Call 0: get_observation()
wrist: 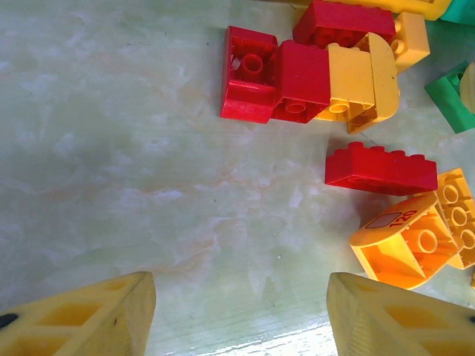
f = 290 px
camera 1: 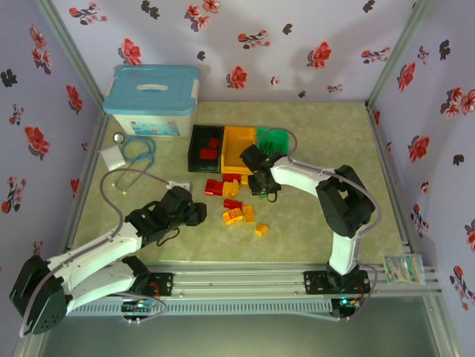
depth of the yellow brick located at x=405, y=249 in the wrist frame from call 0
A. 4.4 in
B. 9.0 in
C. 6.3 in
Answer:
C
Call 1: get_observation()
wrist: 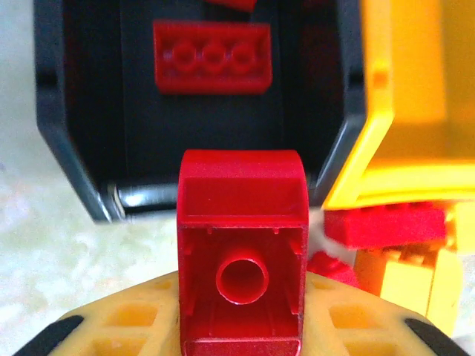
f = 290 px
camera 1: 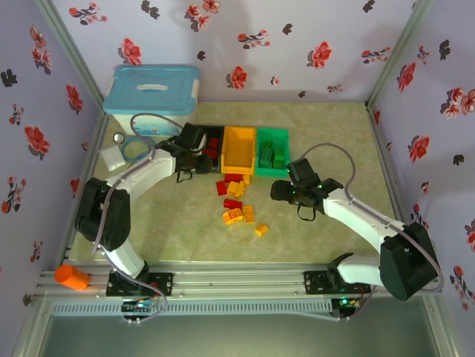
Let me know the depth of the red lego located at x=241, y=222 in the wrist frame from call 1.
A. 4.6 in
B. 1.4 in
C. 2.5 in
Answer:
C
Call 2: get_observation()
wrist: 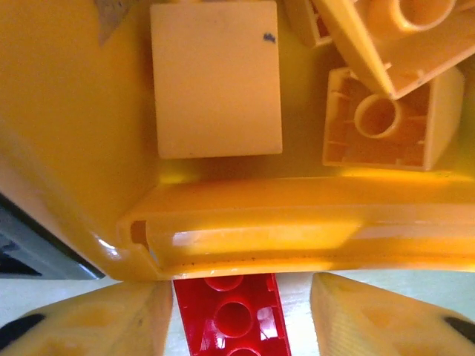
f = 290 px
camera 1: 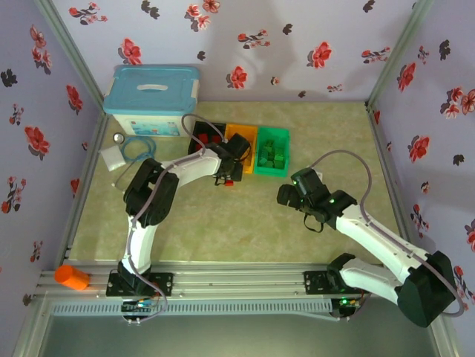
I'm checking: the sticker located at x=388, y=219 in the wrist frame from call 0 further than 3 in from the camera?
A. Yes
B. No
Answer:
A
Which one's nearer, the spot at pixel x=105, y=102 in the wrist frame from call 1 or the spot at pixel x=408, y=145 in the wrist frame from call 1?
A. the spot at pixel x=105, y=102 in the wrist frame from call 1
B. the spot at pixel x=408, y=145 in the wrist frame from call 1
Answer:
A
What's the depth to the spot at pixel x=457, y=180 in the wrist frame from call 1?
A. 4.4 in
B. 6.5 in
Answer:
B
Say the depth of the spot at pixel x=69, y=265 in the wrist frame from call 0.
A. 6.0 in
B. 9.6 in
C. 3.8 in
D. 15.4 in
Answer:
A
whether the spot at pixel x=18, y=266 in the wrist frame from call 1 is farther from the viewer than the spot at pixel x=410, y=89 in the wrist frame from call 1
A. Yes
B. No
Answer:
B
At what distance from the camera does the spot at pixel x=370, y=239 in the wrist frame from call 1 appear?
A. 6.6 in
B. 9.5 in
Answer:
A
